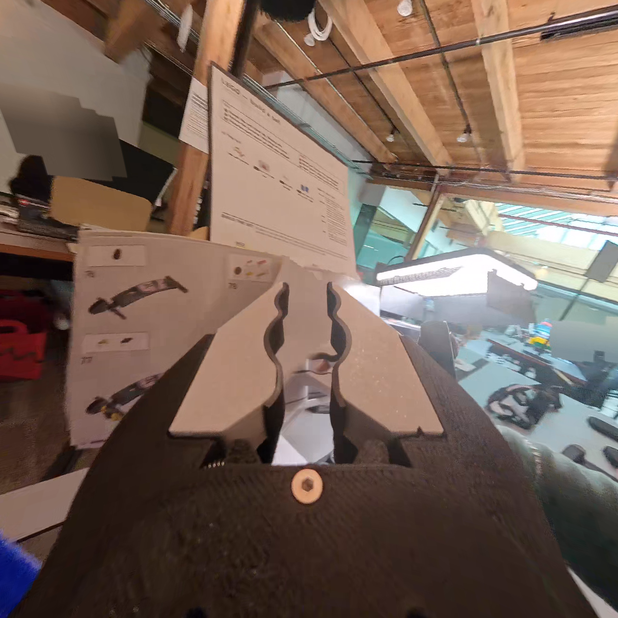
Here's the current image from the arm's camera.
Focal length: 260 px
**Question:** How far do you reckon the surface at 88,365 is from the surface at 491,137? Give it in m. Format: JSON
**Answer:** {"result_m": 5.35}

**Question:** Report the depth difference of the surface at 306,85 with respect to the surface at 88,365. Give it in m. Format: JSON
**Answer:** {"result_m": 3.61}

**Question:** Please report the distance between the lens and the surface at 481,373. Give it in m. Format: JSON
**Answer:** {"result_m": 1.27}

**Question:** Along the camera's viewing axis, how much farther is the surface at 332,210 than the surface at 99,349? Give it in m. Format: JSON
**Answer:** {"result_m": 0.23}

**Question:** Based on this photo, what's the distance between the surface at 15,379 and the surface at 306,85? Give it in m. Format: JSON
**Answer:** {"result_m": 4.69}

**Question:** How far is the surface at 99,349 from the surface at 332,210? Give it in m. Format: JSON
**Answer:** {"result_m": 0.40}

